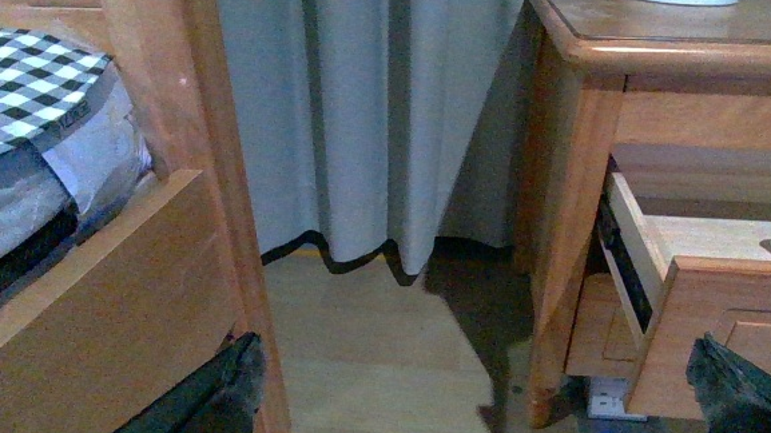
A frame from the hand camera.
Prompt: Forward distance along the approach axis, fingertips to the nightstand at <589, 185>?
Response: Something like 0.397 metres.

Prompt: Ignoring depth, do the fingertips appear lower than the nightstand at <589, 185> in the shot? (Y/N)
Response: Y.

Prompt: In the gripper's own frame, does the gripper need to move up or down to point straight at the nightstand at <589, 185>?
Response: The gripper should go down.

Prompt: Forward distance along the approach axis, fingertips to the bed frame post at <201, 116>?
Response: Something like 0.339 metres.

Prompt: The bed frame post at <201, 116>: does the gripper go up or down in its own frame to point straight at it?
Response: It's down in the gripper's frame.

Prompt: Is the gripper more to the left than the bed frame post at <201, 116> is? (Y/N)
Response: N

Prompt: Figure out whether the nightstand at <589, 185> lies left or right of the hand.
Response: Looks like right.

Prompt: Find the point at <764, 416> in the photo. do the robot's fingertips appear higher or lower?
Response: The robot's fingertips are higher in the photo.

